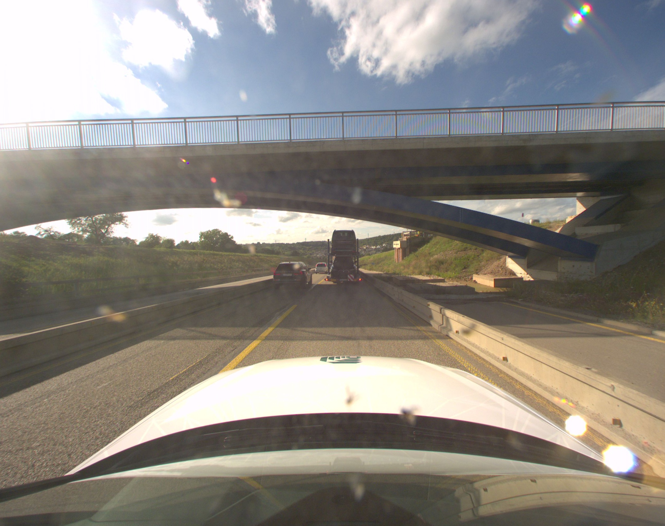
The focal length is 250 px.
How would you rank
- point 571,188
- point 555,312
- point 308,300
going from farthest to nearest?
1. point 571,188
2. point 308,300
3. point 555,312

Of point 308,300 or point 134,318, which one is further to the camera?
point 308,300

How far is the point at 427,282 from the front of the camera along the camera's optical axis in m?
19.2

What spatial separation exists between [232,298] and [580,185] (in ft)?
80.8

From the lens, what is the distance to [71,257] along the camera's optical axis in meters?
44.5

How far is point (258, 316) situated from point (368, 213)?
1395 cm

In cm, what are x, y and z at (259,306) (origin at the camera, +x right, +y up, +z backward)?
(-270, -155, -865)

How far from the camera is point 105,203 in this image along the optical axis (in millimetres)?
19405

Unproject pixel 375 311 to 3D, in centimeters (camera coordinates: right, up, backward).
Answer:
(118, -152, -766)

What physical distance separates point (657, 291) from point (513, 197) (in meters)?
16.1

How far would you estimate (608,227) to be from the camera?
16.9 meters

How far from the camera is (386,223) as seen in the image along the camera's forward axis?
67.2 feet

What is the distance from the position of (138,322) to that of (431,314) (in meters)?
6.98

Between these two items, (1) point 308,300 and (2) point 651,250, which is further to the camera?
(2) point 651,250

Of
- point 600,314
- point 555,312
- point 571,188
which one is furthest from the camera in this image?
point 571,188

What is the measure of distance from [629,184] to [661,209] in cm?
403

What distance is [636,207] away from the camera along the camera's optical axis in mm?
18673

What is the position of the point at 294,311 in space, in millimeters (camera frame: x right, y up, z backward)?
(-1353, -1564, -7840)

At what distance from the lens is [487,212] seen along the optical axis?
46.6 feet

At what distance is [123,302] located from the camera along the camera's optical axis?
39.9 feet

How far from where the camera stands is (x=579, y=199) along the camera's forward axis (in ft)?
75.6

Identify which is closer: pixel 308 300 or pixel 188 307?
pixel 188 307

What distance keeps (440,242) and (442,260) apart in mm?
9736
